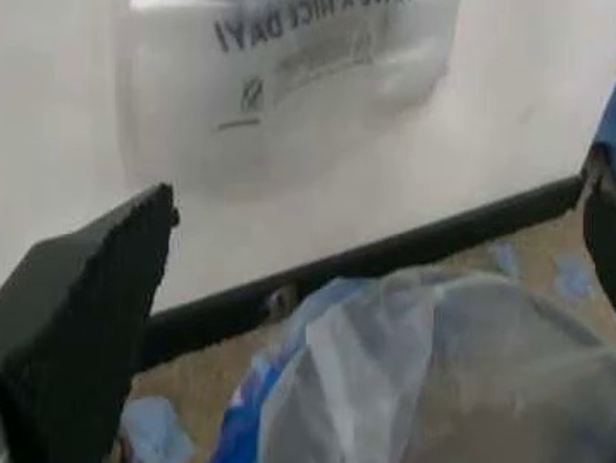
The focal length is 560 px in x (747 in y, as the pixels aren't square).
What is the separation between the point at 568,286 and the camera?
2.445 ft

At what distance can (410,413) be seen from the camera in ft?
0.77

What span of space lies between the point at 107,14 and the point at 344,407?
10.52 inches

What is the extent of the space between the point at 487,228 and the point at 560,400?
48.6cm

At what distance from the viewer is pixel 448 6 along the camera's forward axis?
523 mm

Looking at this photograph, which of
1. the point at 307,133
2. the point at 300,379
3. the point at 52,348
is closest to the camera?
the point at 52,348

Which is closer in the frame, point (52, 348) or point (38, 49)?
point (52, 348)

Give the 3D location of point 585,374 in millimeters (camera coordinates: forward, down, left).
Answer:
(288, 56, -145)

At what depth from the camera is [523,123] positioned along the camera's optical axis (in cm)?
68.9

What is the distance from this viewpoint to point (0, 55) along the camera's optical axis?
36.4cm

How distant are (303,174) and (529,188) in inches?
15.47

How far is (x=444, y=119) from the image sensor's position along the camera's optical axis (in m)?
0.61

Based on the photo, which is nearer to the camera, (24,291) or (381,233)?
(24,291)

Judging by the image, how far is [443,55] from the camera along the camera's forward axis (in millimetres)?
546

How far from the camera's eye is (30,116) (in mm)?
391

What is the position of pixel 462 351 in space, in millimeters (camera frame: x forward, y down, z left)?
(273, 44, -76)

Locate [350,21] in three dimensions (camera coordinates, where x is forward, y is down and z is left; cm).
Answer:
(45.4, -12.9, -3.5)

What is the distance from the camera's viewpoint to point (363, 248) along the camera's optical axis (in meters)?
0.65

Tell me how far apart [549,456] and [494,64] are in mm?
404

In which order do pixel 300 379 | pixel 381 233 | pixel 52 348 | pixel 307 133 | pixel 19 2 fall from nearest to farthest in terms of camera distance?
pixel 52 348
pixel 300 379
pixel 19 2
pixel 307 133
pixel 381 233

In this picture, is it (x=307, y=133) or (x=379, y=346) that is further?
(x=307, y=133)

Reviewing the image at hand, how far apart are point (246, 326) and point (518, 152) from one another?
389 millimetres

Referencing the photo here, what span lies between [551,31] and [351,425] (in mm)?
534
